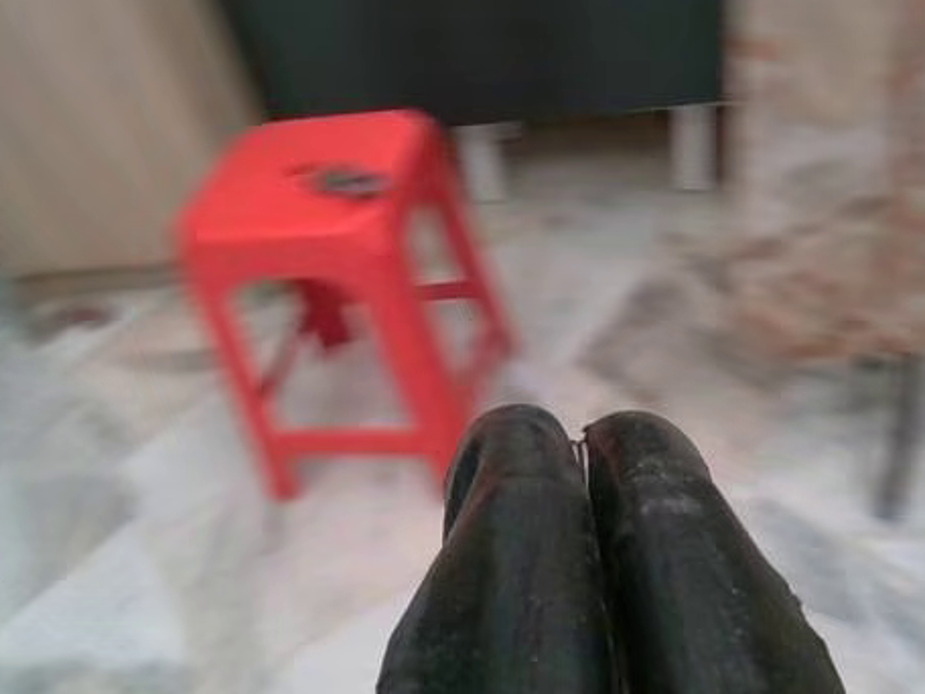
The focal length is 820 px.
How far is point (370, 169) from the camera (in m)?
0.915
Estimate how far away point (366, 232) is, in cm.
85.2
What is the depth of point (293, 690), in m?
0.952
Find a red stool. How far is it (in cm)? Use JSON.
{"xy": [307, 203], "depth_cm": 89.1}
